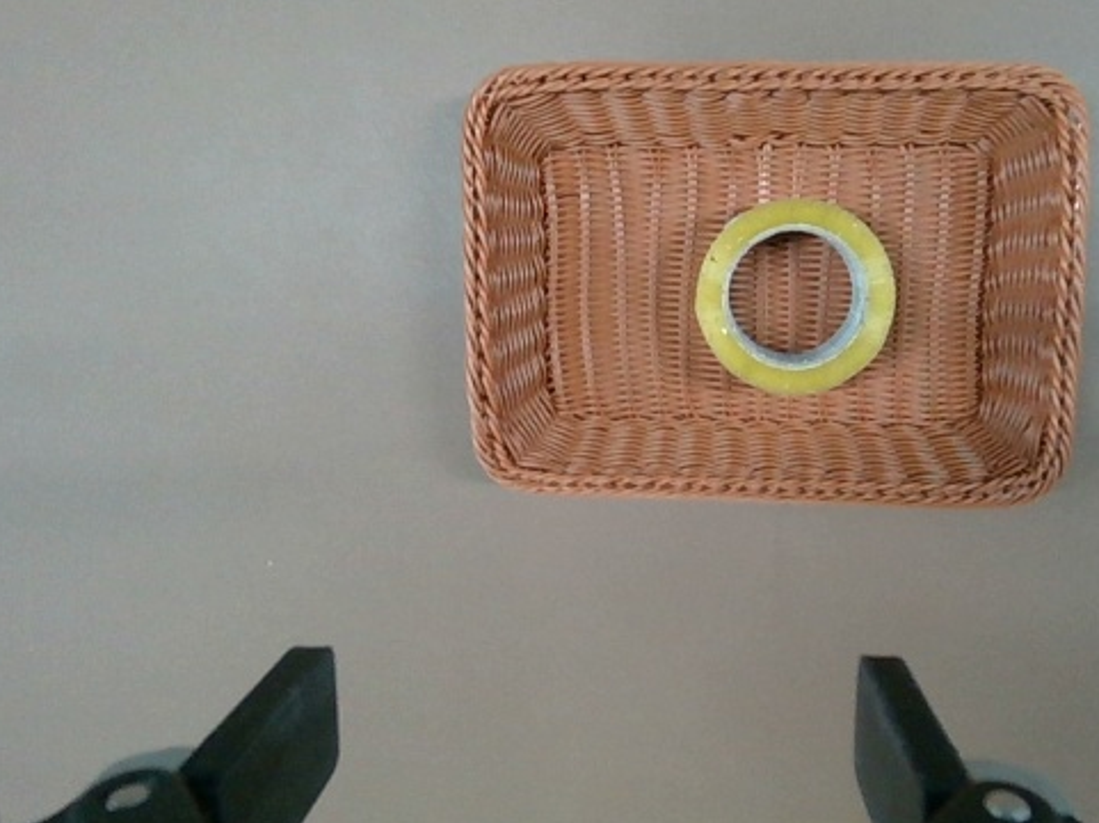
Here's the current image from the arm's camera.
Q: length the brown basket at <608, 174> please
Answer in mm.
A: 345
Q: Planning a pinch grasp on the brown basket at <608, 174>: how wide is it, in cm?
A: 24.5
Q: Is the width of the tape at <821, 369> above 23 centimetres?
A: No
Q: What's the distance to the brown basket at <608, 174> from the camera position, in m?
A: 0.553
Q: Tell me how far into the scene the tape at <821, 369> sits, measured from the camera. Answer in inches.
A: 20.5
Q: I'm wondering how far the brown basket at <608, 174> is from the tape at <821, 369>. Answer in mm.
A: 178
